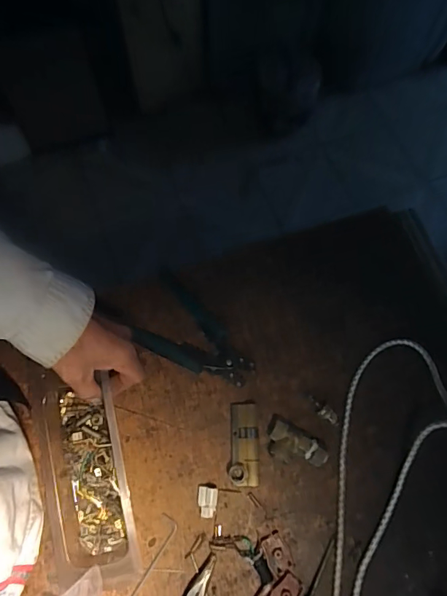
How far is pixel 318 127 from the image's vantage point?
4.679 feet

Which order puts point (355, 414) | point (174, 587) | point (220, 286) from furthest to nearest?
point (220, 286) → point (355, 414) → point (174, 587)

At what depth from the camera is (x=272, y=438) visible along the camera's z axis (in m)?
0.492

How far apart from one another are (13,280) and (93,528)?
0.284 meters

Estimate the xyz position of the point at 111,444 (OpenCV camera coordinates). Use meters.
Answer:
(-0.125, 0.163, 0.481)

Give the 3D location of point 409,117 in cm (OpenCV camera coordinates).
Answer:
(62.1, -60.3, 144.6)

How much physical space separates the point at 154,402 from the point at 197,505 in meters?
0.125

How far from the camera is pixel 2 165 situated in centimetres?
126.5

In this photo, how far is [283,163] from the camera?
4.788 feet

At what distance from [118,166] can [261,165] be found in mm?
470

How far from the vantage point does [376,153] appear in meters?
1.442

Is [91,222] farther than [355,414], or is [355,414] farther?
[91,222]

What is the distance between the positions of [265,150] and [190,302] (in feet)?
3.402

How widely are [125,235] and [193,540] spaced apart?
1.077 m

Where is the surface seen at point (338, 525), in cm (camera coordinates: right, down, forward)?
(12.6, 25.0, 47.6)

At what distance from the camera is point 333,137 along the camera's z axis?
1437mm

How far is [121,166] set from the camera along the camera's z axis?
4.490 ft

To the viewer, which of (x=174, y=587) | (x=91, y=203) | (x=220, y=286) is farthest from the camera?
(x=91, y=203)

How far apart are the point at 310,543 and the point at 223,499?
0.105 meters

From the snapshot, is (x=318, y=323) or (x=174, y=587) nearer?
(x=174, y=587)

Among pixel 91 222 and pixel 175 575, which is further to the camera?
pixel 91 222

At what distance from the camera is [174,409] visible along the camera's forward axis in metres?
0.514

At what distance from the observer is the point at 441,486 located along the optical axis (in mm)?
489
